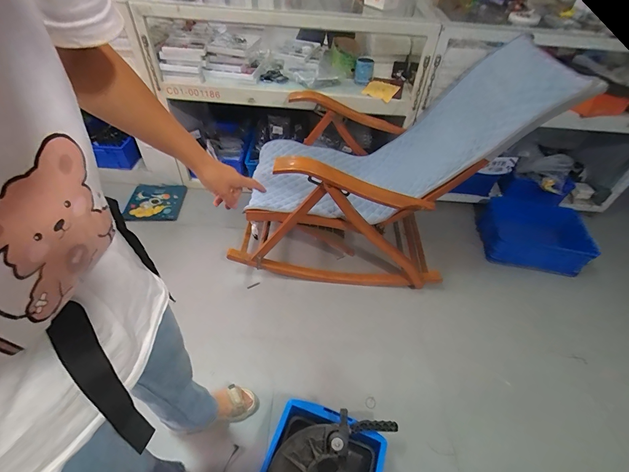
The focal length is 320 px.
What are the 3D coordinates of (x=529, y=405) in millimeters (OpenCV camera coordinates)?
(970, 764, 1438)

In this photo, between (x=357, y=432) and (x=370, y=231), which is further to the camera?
(x=370, y=231)

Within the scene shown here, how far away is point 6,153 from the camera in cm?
17.3

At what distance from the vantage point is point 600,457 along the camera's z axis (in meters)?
1.28

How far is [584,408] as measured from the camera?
4.443 ft

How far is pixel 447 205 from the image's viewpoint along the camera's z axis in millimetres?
1838

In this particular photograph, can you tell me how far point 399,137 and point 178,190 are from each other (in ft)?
3.93

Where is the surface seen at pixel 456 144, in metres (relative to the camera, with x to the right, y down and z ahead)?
(0.508, -0.324, 1.138)

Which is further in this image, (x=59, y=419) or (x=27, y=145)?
(x=59, y=419)

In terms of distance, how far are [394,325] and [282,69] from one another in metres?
1.30

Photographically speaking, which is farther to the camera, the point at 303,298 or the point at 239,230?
the point at 239,230

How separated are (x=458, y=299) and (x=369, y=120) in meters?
0.87

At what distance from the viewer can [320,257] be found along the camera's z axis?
1.57 metres

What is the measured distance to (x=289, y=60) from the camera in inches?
61.31

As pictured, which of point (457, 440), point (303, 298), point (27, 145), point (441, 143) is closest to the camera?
point (27, 145)

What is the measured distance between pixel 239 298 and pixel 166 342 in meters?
0.81

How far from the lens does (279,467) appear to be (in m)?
0.82

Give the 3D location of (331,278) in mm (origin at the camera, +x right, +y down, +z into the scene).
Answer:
(78, 191, 1426)

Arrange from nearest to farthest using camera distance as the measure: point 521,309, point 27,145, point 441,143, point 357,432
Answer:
point 27,145 → point 357,432 → point 441,143 → point 521,309

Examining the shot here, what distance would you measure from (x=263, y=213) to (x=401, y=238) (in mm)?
713

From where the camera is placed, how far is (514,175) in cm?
165.6

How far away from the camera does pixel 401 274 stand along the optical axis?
4.891 feet

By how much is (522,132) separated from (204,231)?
1382mm
